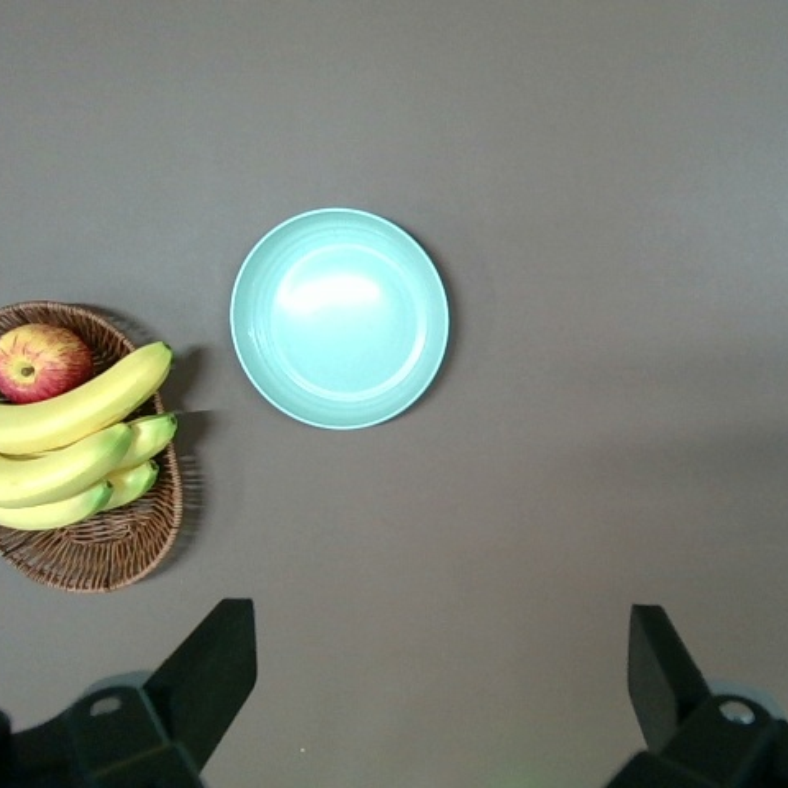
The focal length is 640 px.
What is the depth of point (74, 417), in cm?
52.7
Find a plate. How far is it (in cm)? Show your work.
Pixel: (337, 304)
Opposite edges: (339, 209), (339, 429)
Size in pixels = 429 - 209 = 220 px
Physical size ≈ 19.7 cm
Distance = focal length × physical size / size in pixels = 640 × 19.7 / 220 = 57.3 cm
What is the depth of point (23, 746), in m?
0.103
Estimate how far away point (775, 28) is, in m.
0.554
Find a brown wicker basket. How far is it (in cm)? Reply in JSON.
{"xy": [114, 549], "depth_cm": 62.1}
